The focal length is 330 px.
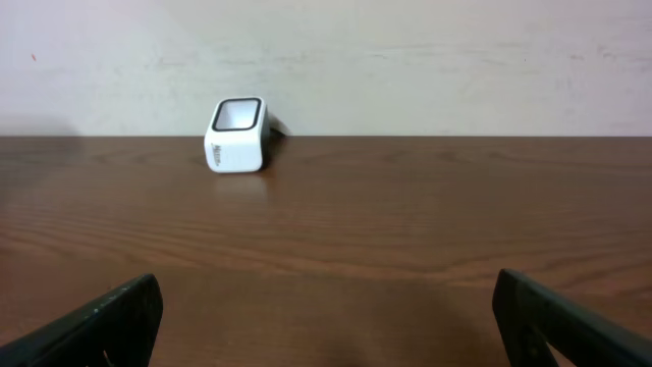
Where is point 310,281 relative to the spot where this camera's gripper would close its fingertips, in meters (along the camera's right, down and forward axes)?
(-0.012, 0.061, 0.225)

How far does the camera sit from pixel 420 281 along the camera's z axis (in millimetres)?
311

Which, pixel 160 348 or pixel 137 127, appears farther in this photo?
pixel 137 127

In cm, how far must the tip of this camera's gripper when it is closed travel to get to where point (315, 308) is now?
21.3

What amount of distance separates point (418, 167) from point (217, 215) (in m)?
0.29

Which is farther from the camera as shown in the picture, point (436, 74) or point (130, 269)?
point (436, 74)

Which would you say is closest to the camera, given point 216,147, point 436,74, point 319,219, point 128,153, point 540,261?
point 540,261

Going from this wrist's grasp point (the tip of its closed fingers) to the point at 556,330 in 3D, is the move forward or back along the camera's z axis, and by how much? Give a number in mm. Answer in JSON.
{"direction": "back", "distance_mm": 24}

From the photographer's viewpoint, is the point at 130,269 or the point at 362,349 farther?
the point at 130,269

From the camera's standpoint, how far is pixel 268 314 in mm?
290

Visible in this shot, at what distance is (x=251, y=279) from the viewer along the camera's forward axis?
12.87 inches

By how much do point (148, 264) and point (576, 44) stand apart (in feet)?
2.15

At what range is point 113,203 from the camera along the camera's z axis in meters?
0.46

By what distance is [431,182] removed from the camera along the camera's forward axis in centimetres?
45.8

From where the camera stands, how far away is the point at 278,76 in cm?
56.9

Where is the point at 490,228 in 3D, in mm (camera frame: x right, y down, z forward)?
(188, 52, 369)

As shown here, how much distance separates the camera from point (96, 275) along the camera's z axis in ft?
1.13

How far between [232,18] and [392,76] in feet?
0.91

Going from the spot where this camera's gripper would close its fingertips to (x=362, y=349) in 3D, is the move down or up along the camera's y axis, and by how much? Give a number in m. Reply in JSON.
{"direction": "down", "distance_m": 0.096}

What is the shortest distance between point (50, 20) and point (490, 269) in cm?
79.4

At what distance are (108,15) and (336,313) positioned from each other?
2.027 ft

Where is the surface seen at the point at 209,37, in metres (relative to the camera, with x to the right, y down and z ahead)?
(-0.191, -0.243, 0.552)

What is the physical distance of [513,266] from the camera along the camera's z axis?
31.9 centimetres

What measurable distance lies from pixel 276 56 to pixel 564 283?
1.621 feet

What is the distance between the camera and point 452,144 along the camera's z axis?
21.97 inches

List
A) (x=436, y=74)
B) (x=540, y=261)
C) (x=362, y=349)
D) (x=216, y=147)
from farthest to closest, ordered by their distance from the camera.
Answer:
(x=436, y=74), (x=216, y=147), (x=540, y=261), (x=362, y=349)

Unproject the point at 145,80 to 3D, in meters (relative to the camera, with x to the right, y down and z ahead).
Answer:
(-0.332, -0.191, 0.613)
